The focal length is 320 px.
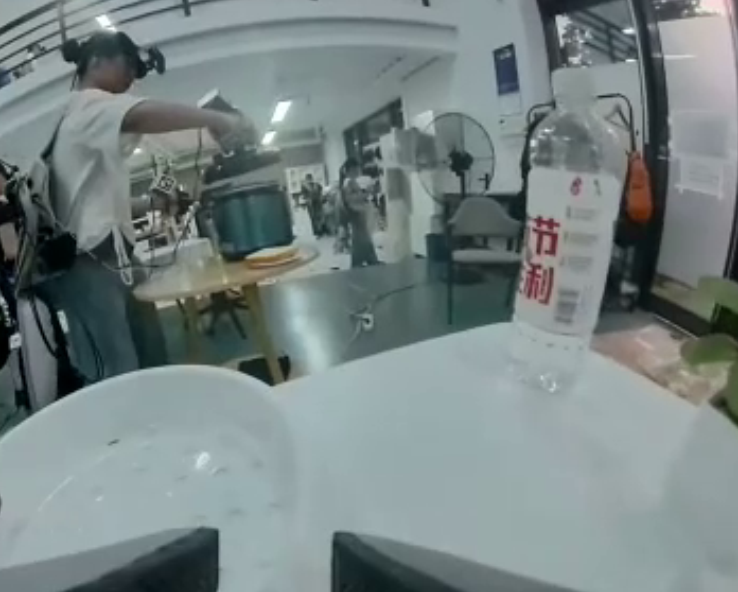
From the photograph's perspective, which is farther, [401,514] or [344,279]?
[344,279]

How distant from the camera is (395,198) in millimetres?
4475

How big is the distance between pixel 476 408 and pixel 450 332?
189.9 cm

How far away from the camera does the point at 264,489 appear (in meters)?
0.13

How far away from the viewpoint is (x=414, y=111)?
4461mm

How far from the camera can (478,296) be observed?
8.779 feet

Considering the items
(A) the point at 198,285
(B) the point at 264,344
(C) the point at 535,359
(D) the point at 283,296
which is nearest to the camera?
(C) the point at 535,359

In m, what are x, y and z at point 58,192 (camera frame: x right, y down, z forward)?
(-0.764, -0.332, 0.594)

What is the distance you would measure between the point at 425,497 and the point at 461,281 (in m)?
3.06

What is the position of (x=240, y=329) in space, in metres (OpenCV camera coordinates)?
(-0.878, 0.213, 2.089)

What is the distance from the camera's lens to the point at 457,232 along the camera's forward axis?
87.85 inches

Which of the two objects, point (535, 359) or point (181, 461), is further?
point (535, 359)

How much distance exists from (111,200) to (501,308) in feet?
7.88

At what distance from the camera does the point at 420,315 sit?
2.35 metres

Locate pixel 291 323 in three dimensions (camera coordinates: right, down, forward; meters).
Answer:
(-0.563, 0.193, 2.325)

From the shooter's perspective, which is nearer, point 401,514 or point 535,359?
point 401,514

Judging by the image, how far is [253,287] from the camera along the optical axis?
3.002 ft

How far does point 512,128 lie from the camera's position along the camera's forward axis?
3.07 meters

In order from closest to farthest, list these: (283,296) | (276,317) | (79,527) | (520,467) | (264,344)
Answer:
(79,527)
(520,467)
(264,344)
(276,317)
(283,296)

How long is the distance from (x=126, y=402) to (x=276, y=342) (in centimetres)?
194.3

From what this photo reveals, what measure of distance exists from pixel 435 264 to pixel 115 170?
10.978 feet

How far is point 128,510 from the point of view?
0.11m

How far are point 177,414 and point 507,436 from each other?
0.699 feet
